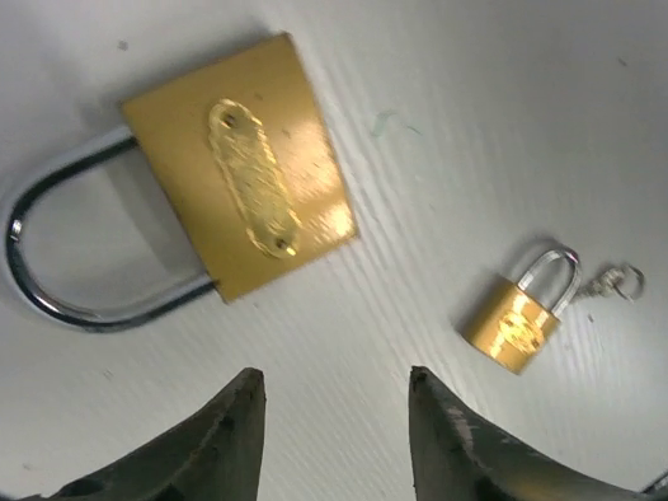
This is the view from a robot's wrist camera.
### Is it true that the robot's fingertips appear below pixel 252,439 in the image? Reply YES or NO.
NO.

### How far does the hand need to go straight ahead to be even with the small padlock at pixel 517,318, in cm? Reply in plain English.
The small padlock at pixel 517,318 lies ahead of the gripper tips, along the gripper axis, by 6.4 cm.

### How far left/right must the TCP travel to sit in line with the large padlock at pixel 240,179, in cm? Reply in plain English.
The arm's lateral step to align the jaws with the large padlock at pixel 240,179 is 2.7 cm left.

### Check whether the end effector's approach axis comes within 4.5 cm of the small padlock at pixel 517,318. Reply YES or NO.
NO

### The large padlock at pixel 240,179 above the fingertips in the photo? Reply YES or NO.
YES.

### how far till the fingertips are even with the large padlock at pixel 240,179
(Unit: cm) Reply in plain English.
Along the tool axis, the large padlock at pixel 240,179 sits beyond the tool tip by 4.7 cm.

